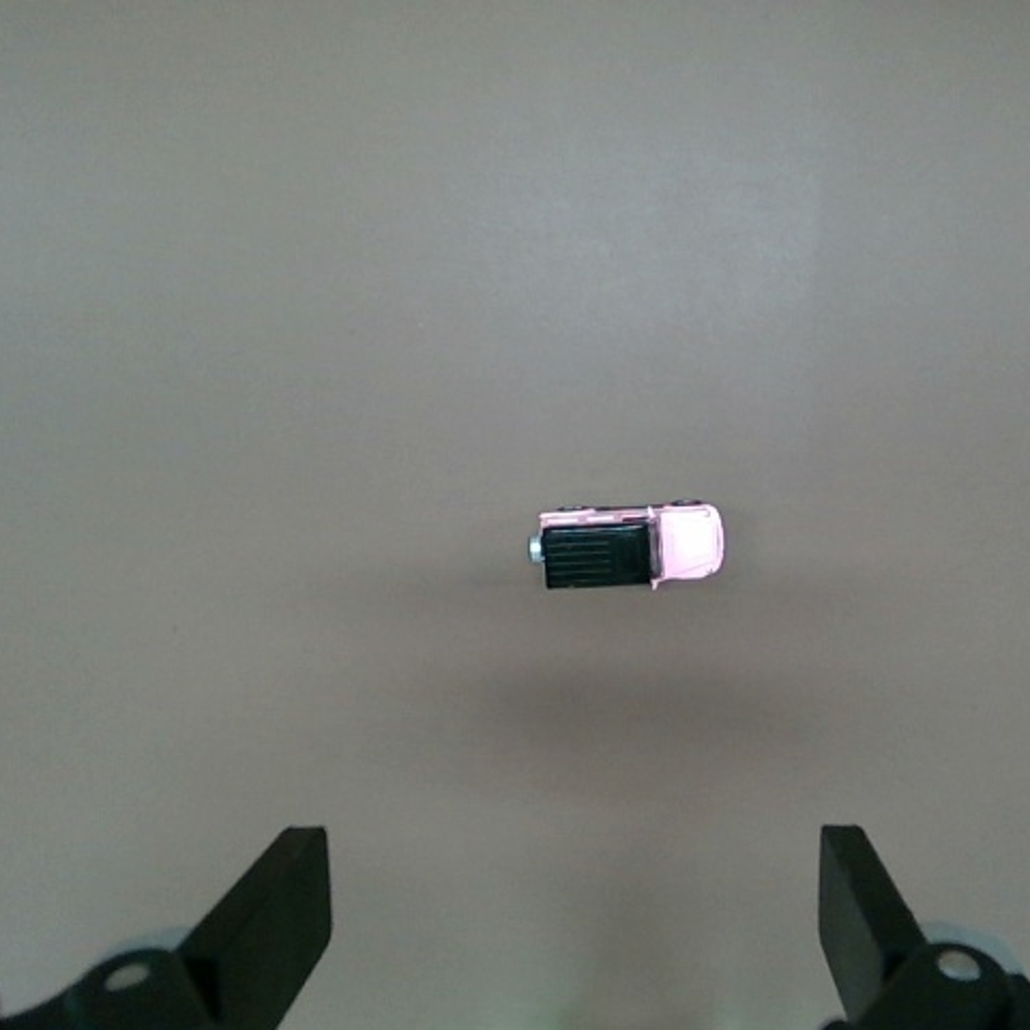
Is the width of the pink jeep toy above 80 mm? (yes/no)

no

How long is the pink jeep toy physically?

about 129 mm

